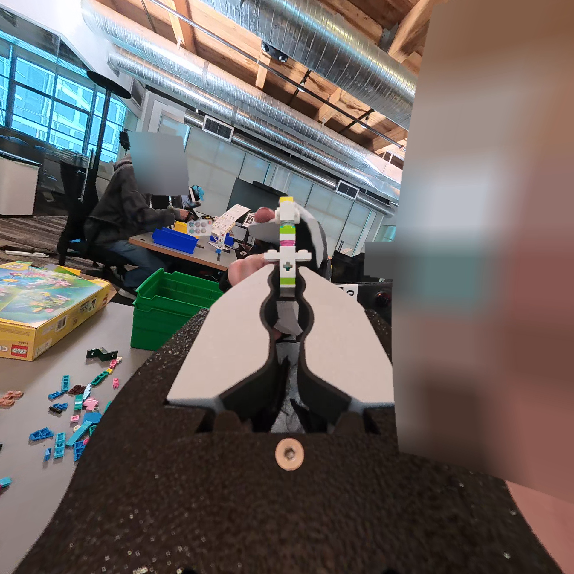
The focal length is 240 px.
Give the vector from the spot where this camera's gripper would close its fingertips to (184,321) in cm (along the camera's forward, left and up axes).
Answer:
(36.0, 21.4, -8.1)

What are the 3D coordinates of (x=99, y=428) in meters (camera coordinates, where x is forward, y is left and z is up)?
(0.057, 0.044, -0.033)

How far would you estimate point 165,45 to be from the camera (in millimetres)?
3533

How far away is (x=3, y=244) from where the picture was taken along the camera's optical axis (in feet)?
7.687

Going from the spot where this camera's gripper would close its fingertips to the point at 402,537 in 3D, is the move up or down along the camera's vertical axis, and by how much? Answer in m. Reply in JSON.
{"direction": "down", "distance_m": 0.051}

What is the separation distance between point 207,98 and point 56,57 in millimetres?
2151

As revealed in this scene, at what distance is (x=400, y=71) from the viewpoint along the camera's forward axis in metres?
2.240

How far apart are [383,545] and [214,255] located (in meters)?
2.156

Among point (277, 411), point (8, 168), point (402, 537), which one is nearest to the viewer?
point (402, 537)

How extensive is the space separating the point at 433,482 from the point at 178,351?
0.234 ft

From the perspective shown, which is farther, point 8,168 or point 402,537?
point 8,168

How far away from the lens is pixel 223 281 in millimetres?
482

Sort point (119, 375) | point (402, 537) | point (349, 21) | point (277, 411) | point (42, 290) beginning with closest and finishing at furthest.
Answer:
point (402, 537)
point (277, 411)
point (119, 375)
point (42, 290)
point (349, 21)

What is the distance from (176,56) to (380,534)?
17.233 feet

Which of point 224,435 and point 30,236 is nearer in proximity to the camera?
point 224,435

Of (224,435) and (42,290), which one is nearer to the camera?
(224,435)

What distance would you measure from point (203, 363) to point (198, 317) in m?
0.023

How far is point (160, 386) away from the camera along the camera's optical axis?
66mm

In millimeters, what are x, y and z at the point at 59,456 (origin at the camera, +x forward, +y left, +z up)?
(277, 262, -195)

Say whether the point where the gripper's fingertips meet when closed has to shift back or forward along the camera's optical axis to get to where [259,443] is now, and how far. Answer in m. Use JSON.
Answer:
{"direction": "back", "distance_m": 0.093}

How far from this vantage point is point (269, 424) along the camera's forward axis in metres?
0.206

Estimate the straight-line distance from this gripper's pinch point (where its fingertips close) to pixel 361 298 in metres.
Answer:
0.137

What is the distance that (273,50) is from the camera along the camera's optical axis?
253.0cm

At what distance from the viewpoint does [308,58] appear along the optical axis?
222.1cm

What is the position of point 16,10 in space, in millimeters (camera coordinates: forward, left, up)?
(2923, 3282, 3362)

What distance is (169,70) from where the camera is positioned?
12.487 ft

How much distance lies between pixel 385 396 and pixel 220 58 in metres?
5.901
